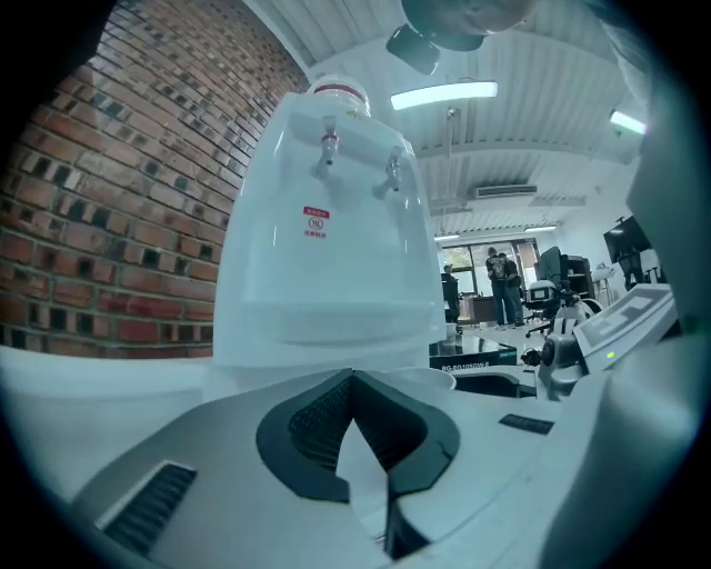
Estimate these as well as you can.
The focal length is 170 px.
What's the depth of the point at 346,129 in this frame?
23.5 cm.

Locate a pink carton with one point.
Pink carton not found.

Estimate how far from the lens the point at 281,345 is.
14.0 cm.

I want to know how far the dispenser at 329,222 is from the camera.
20.8 cm.

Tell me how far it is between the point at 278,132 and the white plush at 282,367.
Not found.

